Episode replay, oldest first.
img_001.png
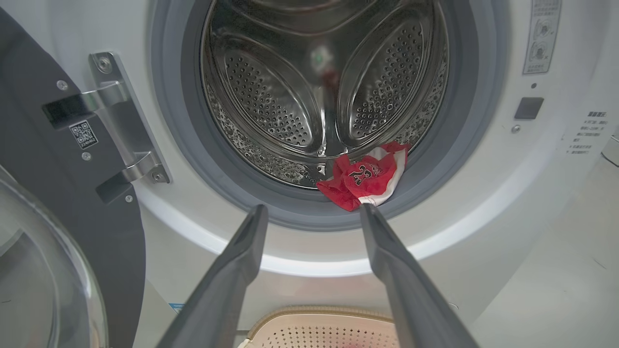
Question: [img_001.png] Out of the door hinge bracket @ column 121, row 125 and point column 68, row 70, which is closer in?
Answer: Point column 68, row 70.

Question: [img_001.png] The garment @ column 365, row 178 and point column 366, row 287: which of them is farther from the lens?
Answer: Point column 366, row 287.

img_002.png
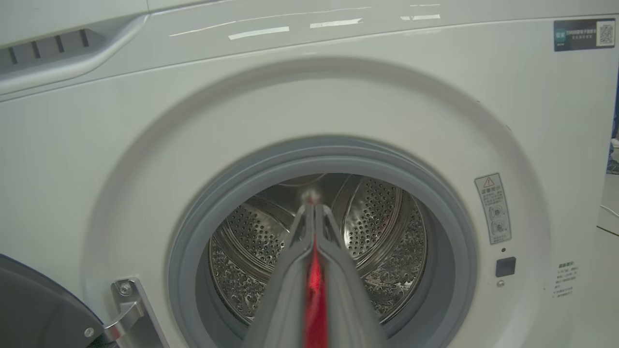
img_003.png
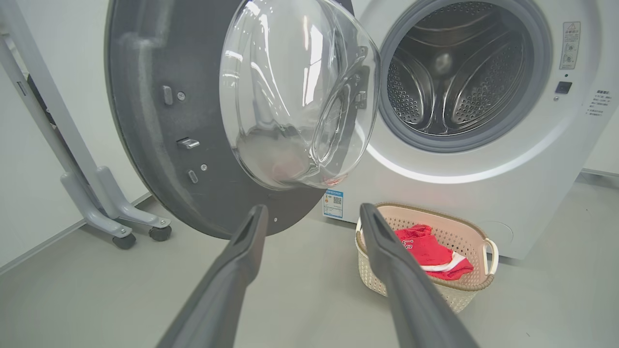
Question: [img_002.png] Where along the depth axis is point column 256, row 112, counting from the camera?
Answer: Around 0.196 metres.

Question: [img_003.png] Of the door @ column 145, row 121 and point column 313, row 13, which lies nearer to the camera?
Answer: The door @ column 145, row 121.

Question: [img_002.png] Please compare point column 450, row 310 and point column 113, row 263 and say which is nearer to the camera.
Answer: Point column 113, row 263.

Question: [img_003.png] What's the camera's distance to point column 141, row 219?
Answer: Around 0.670 metres.

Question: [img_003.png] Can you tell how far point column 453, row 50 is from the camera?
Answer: Around 0.712 metres.

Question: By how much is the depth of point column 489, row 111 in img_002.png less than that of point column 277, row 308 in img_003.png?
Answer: 0.319 metres.

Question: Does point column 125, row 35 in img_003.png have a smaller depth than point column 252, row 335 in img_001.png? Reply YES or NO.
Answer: YES.

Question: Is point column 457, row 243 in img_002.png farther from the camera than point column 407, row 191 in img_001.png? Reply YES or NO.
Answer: NO.

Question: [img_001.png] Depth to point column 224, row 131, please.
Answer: Around 0.307 metres.

